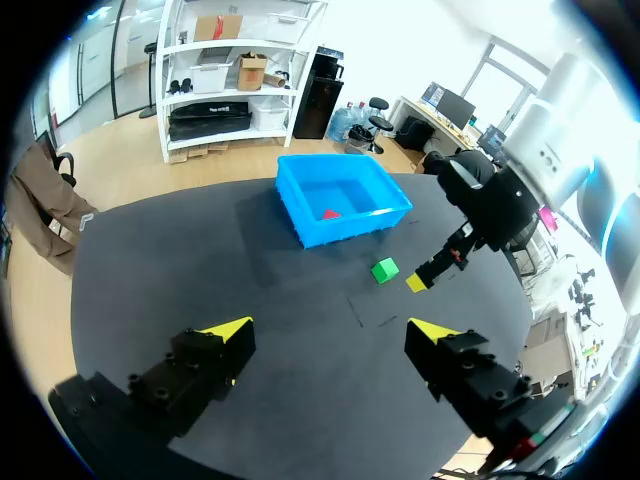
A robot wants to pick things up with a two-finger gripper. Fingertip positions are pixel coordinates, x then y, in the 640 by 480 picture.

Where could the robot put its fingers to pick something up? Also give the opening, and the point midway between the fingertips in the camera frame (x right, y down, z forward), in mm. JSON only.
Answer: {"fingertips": [[369, 264], [395, 282]], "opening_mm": 56, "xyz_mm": [91, 50, 354]}

